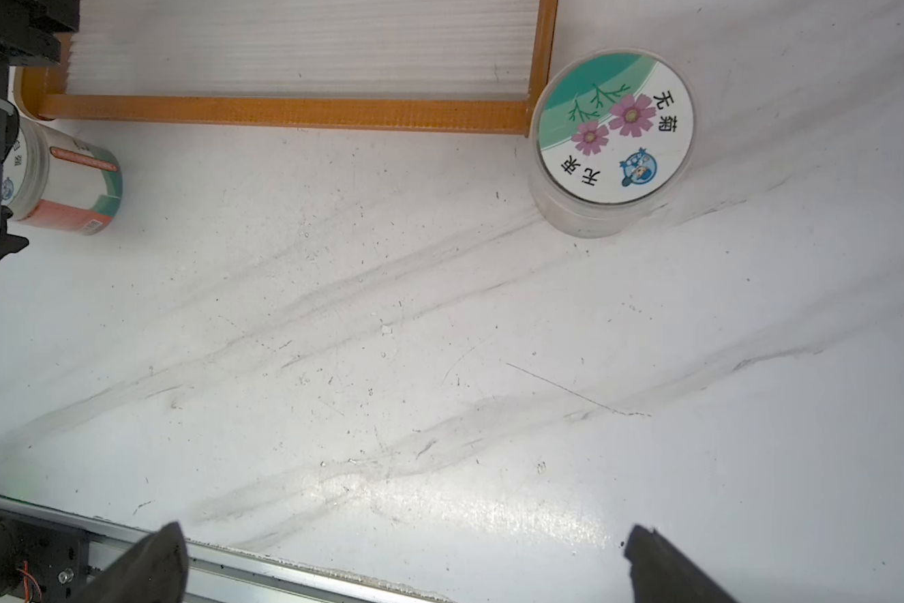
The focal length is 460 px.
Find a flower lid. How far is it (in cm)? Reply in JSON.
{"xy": [614, 113], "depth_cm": 24.2}
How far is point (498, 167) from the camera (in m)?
0.345
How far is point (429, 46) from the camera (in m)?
0.364
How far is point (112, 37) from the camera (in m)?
0.458
